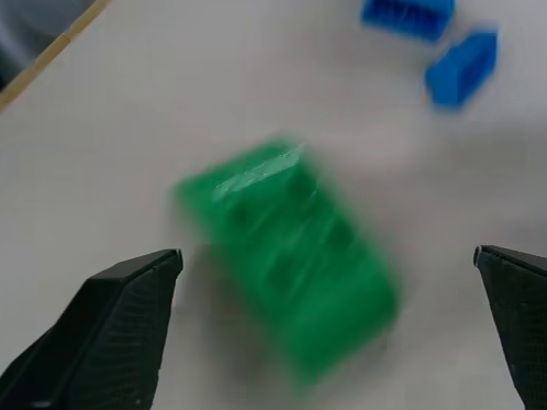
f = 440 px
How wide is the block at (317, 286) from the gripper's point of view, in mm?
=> Maybe 31 millimeters.
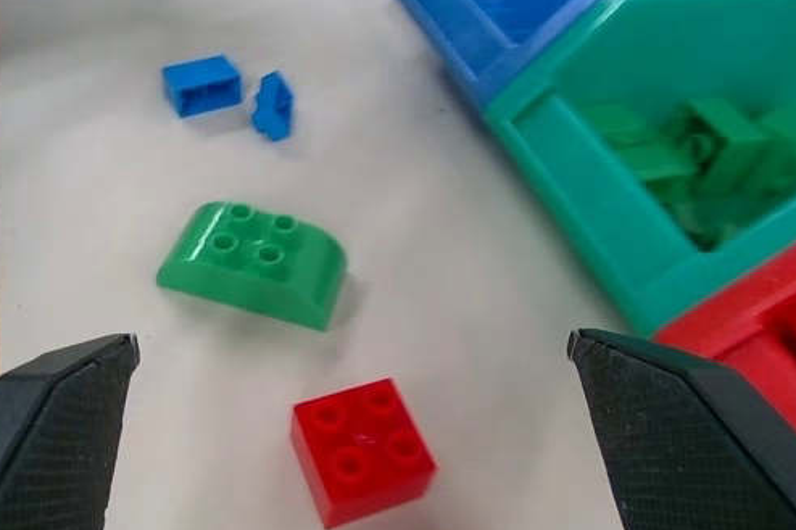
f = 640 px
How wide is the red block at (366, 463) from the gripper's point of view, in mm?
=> Maybe 33 millimeters.
